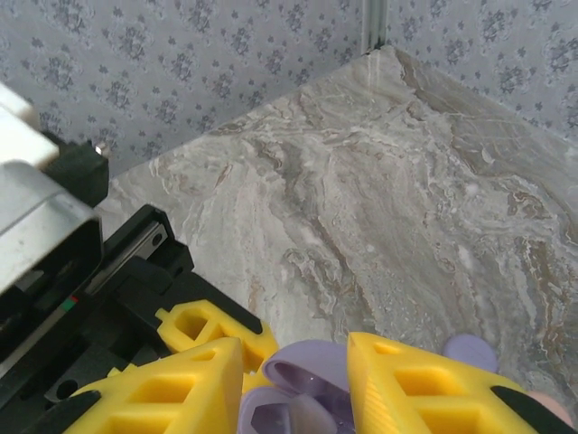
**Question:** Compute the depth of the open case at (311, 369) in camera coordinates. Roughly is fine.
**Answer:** 4 in

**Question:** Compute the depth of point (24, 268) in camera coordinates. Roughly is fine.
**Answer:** 3 in

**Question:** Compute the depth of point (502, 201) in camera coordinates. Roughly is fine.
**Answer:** 19 in

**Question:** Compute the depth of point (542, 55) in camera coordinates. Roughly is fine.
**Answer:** 20 in

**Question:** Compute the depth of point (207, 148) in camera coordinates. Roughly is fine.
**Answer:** 24 in

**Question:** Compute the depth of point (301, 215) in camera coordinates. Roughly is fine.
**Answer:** 20 in

